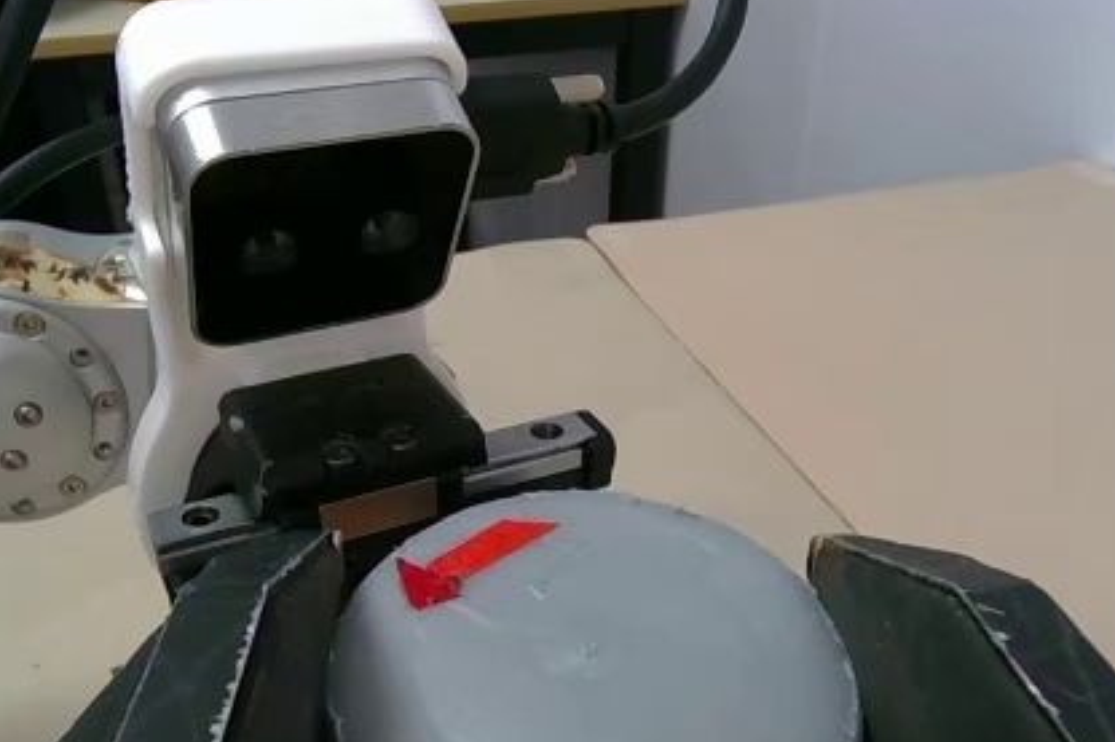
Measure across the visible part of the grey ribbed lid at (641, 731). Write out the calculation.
Physical span ≈ 4.2 cm
Edge pixels: (336, 731), (859, 731)
Apparent span = 859 - 336 = 523 px
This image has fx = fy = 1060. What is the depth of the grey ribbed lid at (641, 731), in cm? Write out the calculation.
Distance from the camera = focal length × physical span / apparent span = 1060 × 4.2 / 523 = 8.5 cm
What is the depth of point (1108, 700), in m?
0.066
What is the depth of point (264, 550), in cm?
9.2
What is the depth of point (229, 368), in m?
0.160
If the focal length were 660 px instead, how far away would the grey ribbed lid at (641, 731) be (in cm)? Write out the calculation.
Distance from the camera = focal length × physical span / apparent span = 660 × 4.2 / 523 = 5.3 cm
